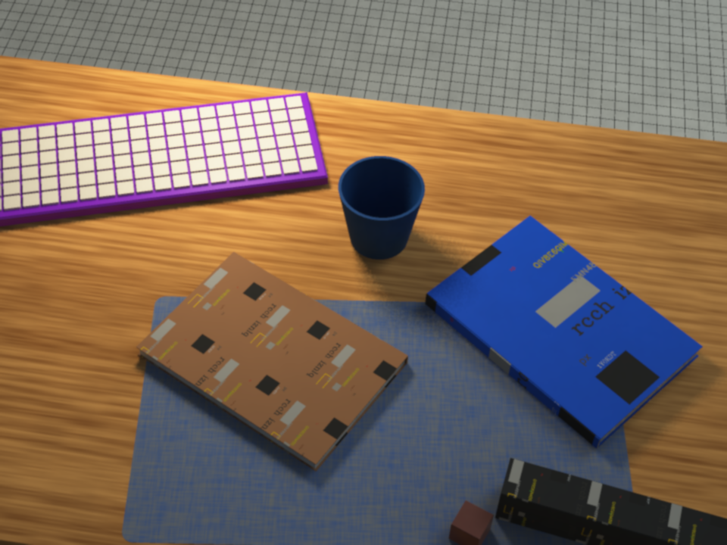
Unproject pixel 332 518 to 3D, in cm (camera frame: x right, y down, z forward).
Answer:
(-2.6, 21.1, 104.9)

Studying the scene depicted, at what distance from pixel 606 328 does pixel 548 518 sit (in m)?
0.218

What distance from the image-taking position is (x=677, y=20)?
7.930 feet

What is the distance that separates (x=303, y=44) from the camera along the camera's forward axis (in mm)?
2348

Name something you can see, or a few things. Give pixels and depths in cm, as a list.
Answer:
- keyboard [157,158]: 128.2 cm
- cube [470,525]: 101.9 cm

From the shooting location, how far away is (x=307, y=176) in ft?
4.182

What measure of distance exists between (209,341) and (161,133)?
276mm

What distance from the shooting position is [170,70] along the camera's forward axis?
229.3cm

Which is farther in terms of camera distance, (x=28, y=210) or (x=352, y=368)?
(x=28, y=210)

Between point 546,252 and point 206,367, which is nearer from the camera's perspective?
point 206,367

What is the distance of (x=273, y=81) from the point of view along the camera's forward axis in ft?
7.488

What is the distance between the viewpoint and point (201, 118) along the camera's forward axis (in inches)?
51.99

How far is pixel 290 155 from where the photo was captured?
128.9 centimetres

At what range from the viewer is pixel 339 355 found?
1138 mm

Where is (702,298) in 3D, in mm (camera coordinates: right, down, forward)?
(334, 26, 1206)

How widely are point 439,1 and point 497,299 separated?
1378 millimetres

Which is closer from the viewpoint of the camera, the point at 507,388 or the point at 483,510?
the point at 483,510

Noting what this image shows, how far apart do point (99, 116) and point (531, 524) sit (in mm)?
652
